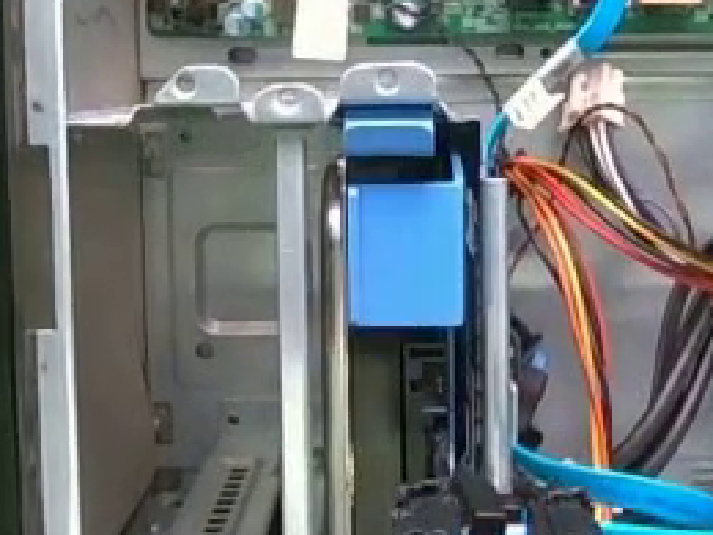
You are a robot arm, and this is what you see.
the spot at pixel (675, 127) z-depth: 34.9 centimeters
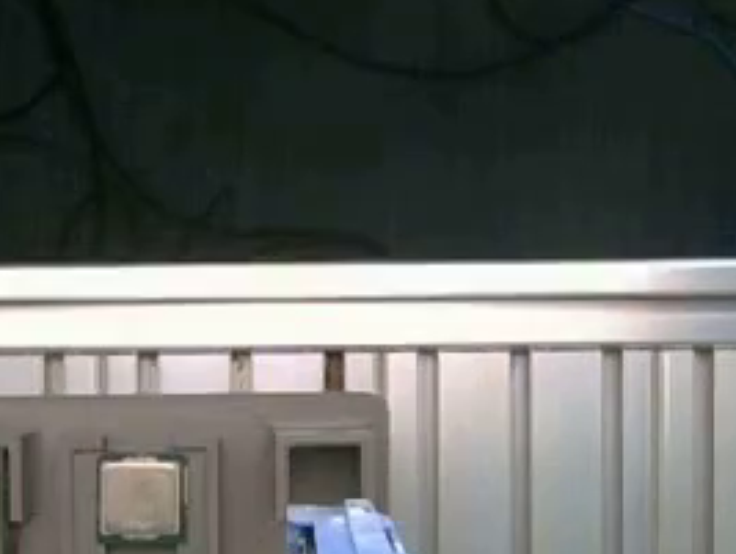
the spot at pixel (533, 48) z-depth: 130.4 centimeters
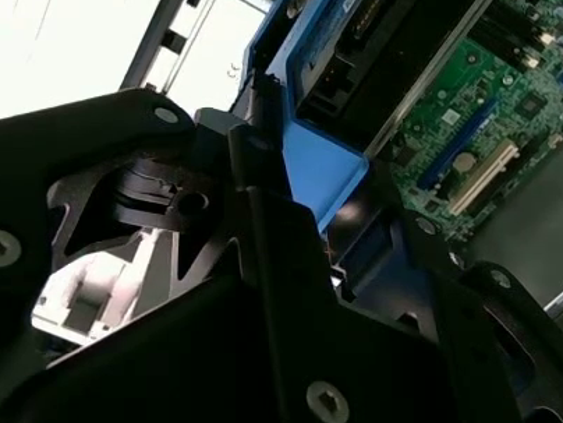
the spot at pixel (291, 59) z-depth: 15.7 centimeters
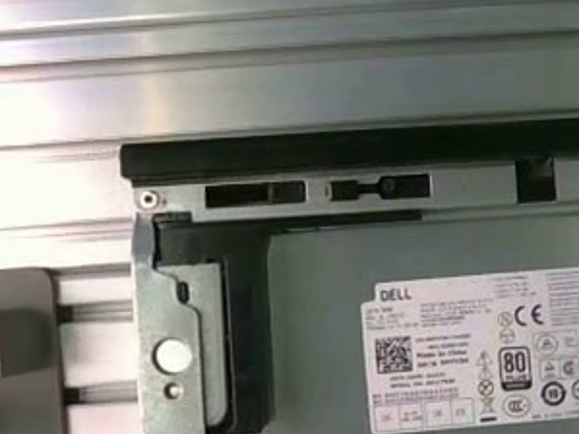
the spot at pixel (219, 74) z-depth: 38.3 centimeters
